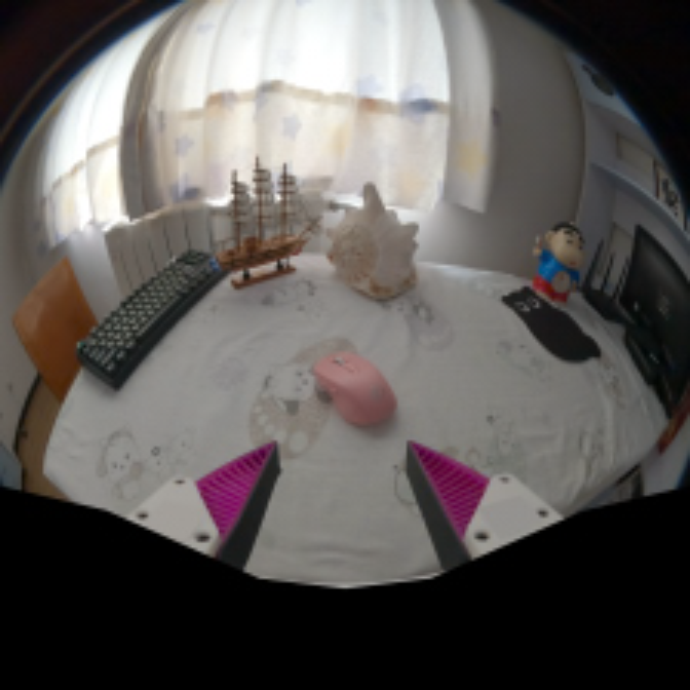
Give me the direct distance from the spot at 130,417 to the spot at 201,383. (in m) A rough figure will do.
Around 0.11 metres.
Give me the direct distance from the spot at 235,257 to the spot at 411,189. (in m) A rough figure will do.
Around 0.47 metres.
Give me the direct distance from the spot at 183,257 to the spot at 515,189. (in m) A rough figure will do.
Around 1.00 metres.
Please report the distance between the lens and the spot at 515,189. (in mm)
Maybe 654 millimetres.
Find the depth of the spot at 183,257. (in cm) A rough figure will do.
The camera is 49 centimetres from the spot at 183,257.
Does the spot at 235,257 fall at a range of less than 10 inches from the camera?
Nope
